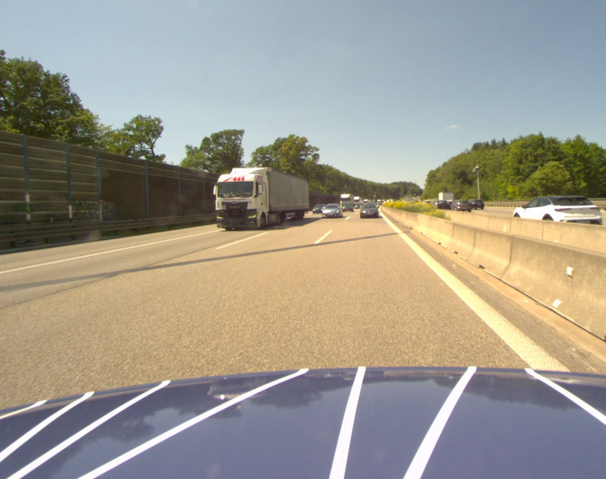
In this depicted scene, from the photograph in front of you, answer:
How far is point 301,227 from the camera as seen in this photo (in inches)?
869

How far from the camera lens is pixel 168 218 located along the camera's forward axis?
82.3 feet

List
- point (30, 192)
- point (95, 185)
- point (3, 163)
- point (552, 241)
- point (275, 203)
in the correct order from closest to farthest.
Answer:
point (552, 241), point (3, 163), point (30, 192), point (95, 185), point (275, 203)

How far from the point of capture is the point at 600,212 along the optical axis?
315 inches

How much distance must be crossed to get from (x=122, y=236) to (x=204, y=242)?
6.62m

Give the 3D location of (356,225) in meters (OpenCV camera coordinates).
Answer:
(3.95, -1.02, 22.58)

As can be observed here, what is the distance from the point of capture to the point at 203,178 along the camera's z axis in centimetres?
3247

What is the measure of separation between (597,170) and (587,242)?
85360 mm

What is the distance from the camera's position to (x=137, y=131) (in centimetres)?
7877

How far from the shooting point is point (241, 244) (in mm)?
14446

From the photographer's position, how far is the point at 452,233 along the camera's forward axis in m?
8.85

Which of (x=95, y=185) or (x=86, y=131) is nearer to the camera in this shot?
(x=95, y=185)

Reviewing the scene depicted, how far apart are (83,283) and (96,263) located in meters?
3.14

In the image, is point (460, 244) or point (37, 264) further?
point (37, 264)

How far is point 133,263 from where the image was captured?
11.2 m

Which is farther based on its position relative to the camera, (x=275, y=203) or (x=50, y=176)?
(x=275, y=203)

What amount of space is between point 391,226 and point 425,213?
3302 millimetres

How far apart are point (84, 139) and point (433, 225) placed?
47.5 m

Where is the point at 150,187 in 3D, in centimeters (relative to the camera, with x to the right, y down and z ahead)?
(-1029, -383, 2512)

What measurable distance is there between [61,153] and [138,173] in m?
5.50

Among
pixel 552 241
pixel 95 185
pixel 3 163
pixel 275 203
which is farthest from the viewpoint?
pixel 275 203

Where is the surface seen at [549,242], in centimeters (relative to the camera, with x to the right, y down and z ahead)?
(616, 11, 717)

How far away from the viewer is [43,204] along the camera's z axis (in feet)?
58.7
